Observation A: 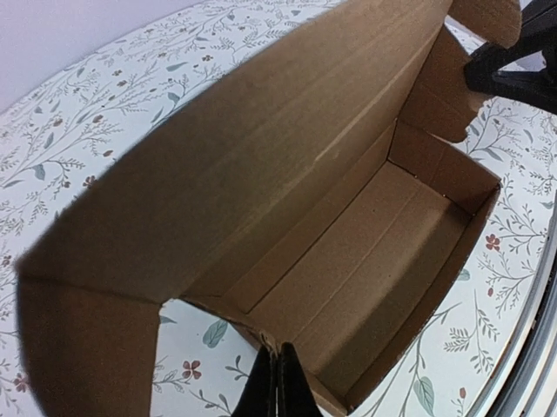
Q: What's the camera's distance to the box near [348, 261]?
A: 20.4 cm
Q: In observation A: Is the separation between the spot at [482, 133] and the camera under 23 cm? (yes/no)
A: no
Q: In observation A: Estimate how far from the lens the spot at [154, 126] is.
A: 30.2 cm
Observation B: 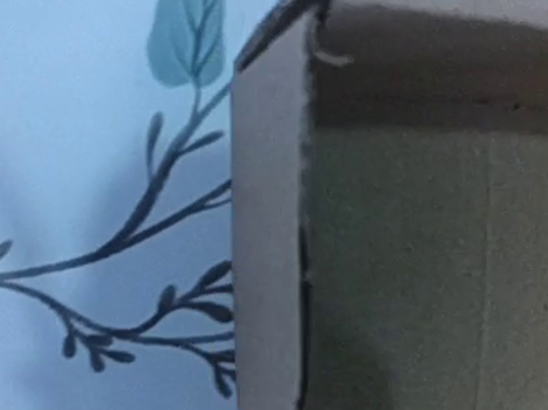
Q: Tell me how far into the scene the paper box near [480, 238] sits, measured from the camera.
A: 11.1 cm
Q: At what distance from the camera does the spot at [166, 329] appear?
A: 10.0 cm
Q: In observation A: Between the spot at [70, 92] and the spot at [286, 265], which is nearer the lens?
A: the spot at [286, 265]
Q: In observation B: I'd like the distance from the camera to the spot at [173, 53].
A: 9.8 cm
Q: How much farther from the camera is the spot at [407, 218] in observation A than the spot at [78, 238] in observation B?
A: 12.1 cm
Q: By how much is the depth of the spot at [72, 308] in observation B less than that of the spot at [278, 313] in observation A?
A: 9.3 cm
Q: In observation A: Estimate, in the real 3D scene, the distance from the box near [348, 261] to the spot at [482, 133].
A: 25.6 cm
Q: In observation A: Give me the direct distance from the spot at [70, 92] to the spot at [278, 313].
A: 43.9 cm
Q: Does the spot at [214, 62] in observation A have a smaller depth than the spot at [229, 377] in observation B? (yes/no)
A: no
